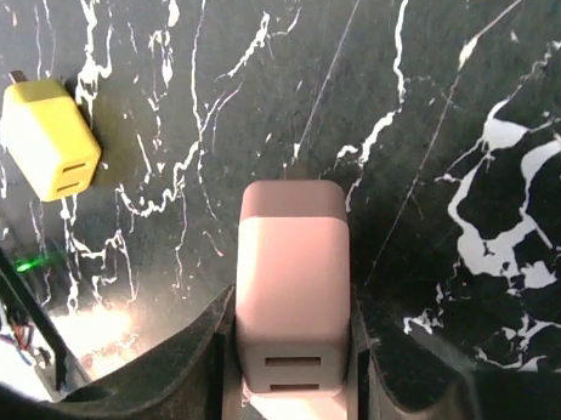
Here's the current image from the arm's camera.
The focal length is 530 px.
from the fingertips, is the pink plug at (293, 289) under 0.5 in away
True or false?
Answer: false
